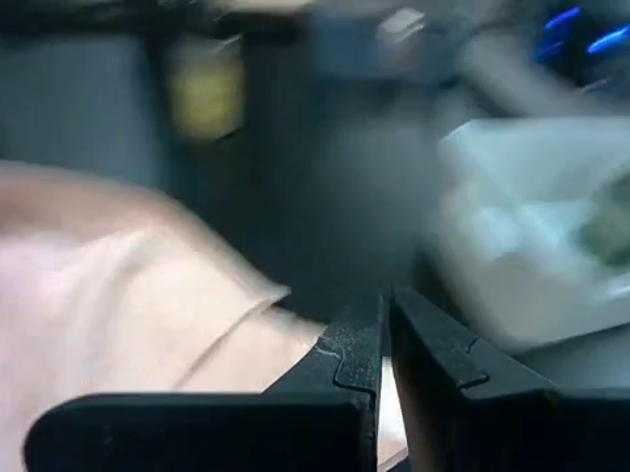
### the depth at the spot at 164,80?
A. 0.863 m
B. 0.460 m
B

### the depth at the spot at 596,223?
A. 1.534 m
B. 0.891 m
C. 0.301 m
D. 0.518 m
C

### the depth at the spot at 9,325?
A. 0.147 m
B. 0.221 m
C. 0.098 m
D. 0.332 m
B

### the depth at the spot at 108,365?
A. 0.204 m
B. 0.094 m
A

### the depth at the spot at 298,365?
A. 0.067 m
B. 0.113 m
A

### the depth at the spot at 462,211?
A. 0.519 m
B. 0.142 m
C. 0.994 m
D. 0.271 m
D

